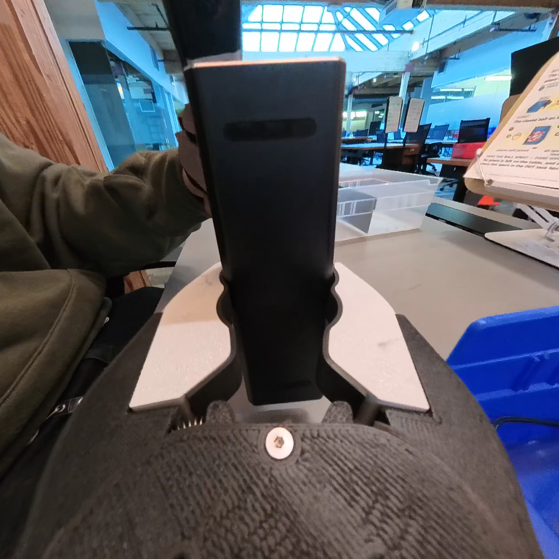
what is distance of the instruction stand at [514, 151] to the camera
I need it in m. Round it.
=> About 0.37 metres.
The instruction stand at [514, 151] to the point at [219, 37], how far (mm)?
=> About 463 millimetres.
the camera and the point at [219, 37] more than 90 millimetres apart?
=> Yes.
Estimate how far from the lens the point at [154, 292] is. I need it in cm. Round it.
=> About 40 centimetres.
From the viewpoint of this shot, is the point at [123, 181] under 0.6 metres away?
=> Yes.
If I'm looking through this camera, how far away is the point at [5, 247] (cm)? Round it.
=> About 24 centimetres.
